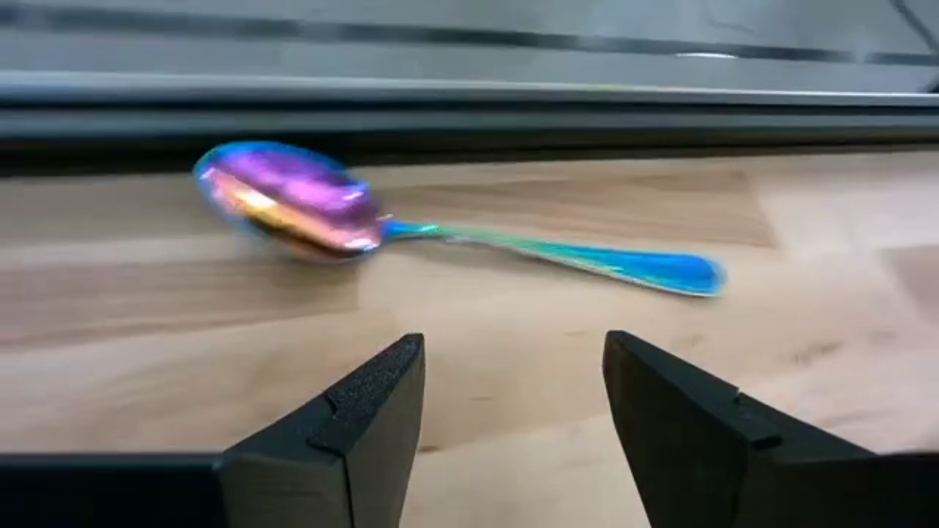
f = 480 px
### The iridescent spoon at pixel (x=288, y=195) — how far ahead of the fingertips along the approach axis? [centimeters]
3.4 centimeters

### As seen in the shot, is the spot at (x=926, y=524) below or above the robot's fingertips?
Below

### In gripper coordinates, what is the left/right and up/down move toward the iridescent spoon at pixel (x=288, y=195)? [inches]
Left 2.4 inches; up 1.2 inches

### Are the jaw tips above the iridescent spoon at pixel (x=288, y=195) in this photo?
No

